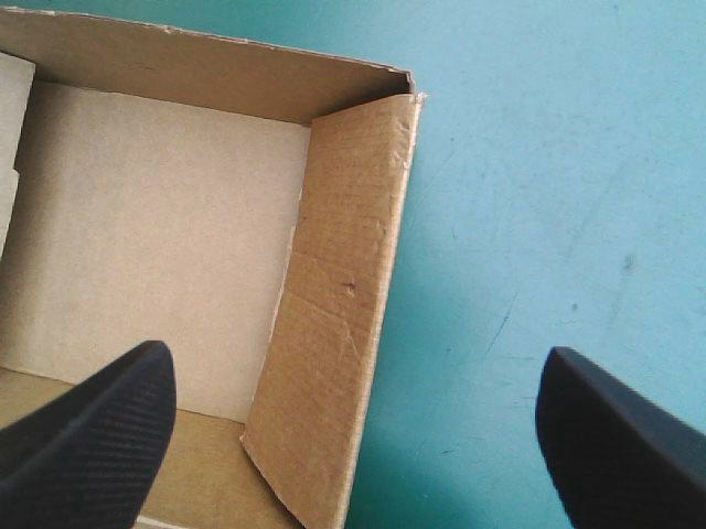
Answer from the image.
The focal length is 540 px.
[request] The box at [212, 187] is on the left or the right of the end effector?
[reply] left
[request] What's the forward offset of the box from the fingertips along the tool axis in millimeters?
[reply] 209
